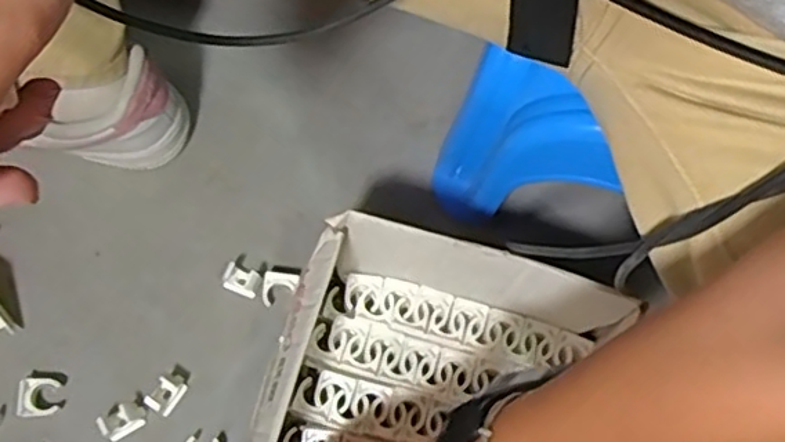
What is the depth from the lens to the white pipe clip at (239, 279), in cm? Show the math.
Edge pixels: (224, 270), (258, 285)
Actual size across the view ≈ 2.8 cm
Size in the image = √((258 − 224)² + (285 − 270)²) = 37 px
Focal length ≈ 770 px
Depth = focal length × actual size ÷ size in the image = 770 × 2.8 ÷ 37 = 58.3 cm
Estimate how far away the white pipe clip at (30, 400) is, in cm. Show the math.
Edge pixels: (16, 406), (60, 407)
Actual size across the view ≈ 3.1 cm
Size in the image = √((60 − 16)² + (407 − 406)²) = 44 px
Depth = focal length × actual size ÷ size in the image = 770 × 3.1 ÷ 44 = 54.2 cm
